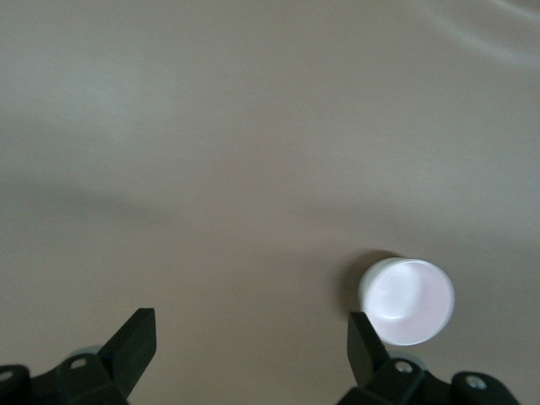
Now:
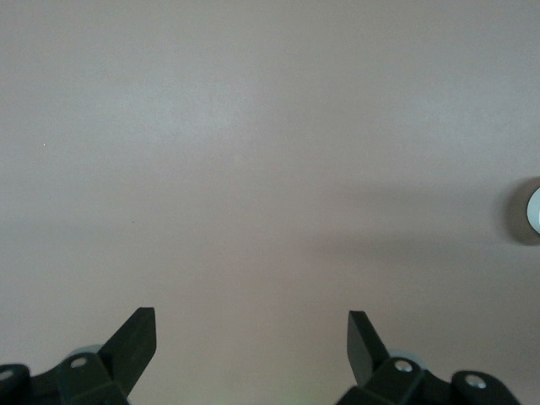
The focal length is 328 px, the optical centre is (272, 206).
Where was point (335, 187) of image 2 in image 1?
[135, 215]
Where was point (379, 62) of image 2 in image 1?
[213, 70]
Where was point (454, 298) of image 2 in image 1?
[265, 374]
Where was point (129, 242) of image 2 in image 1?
out of view
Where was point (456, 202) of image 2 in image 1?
[283, 262]
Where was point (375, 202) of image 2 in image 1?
[184, 244]
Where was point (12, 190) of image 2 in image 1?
out of view
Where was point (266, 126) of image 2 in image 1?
[53, 117]
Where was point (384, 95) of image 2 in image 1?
[213, 113]
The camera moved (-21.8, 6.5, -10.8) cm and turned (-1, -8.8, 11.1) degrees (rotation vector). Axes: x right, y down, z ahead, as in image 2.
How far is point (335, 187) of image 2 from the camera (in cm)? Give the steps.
Match in image 1: (135, 215)
Lens distortion: small
Without the rotation = (135, 215) rotated by (1, 8.8, -11.1) degrees = (194, 229)
Shift in x = 194 - 335 = -141 px
Pixels from centre = 194 - 272 = -78 px
Depth = (focal length * move right - pixels from centre * move ahead) / shift = (328 * (-21.8) - (-78) * (-10.8)) / (-141) = (-7150.4 - 842.4) / (-141) = -7992.8 / (-141) = 56.7 cm
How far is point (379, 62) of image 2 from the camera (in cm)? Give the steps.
Match in image 1: (213, 70)
Lens distortion: small
Without the rotation = (213, 70) rotated by (1, 8.8, -11.1) degrees = (238, 75)
Shift in x = 238 - 379 = -141 px
Pixels from centre = 238 - 272 = -34 px
Depth = (focal length * move right - pixels from centre * move ahead) / shift = (328 * (-21.8) - (-34) * (-10.8)) / (-141) = (-7150.4 - 367.2) / (-141) = -7517.6 / (-141) = 53.3 cm
